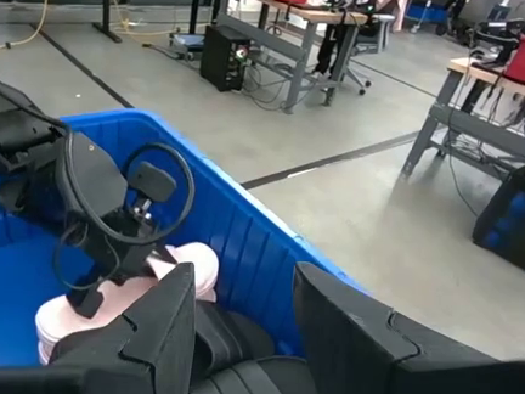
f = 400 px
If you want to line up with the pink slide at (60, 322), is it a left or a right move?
Left, I think.
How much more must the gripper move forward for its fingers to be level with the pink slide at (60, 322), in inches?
Approx. 11.1in.
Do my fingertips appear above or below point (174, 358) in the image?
In the image, the fingertips are above point (174, 358).
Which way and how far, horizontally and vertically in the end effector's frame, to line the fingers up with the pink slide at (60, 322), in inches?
It's 7.4in to the left and 8.7in down in the gripper's frame.
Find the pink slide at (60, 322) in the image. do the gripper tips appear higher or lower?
In the image, the gripper tips appear higher than the pink slide at (60, 322).
